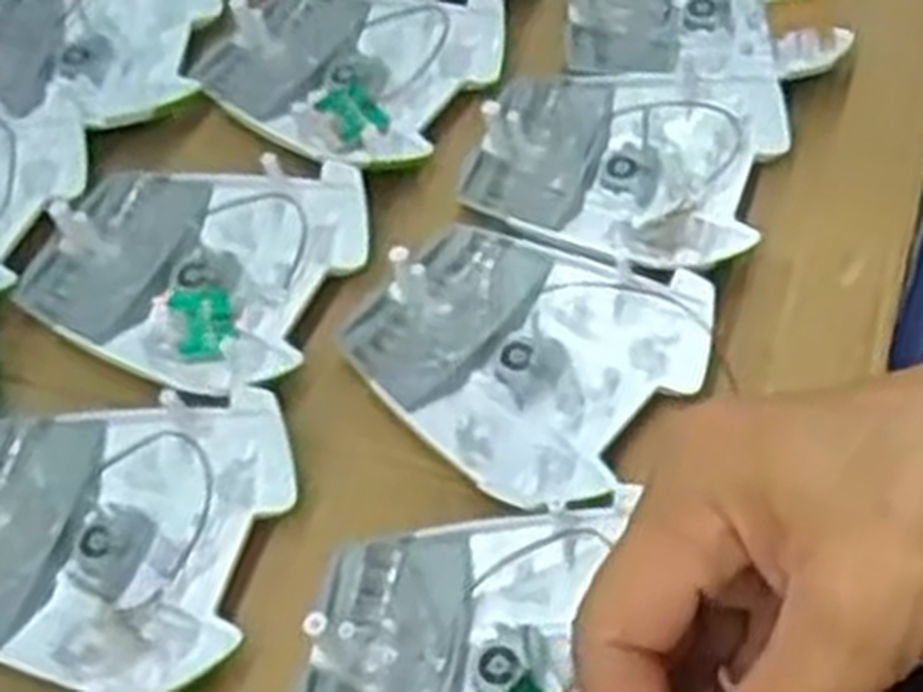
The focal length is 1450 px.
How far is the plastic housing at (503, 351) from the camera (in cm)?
47.9
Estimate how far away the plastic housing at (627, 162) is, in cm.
52.9
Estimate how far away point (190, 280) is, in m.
0.496
